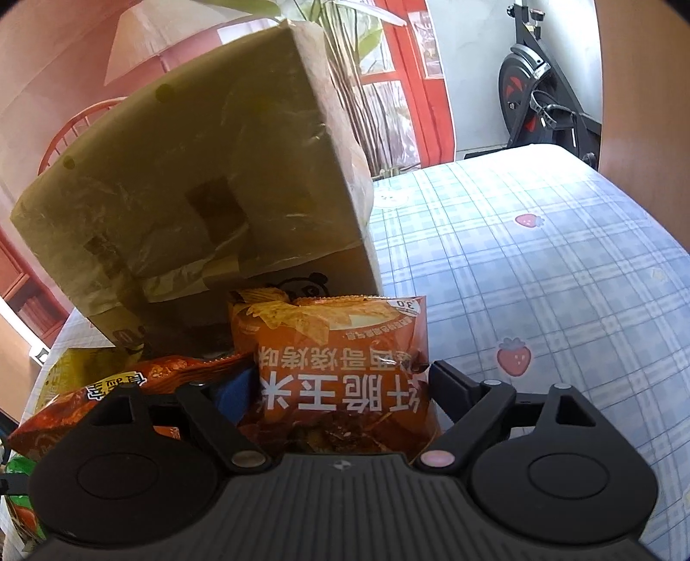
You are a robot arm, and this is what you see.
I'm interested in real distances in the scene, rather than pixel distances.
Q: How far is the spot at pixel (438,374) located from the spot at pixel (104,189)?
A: Just about 215 millimeters.
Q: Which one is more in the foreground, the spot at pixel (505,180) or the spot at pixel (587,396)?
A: The spot at pixel (587,396), by the look of it.
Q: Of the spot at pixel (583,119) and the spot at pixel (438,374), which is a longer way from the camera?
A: My answer is the spot at pixel (583,119).
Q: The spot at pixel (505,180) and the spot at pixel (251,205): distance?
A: My estimate is 317 millimeters.
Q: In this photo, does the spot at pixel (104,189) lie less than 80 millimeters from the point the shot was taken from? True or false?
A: false
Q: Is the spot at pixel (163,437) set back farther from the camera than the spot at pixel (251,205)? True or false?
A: false
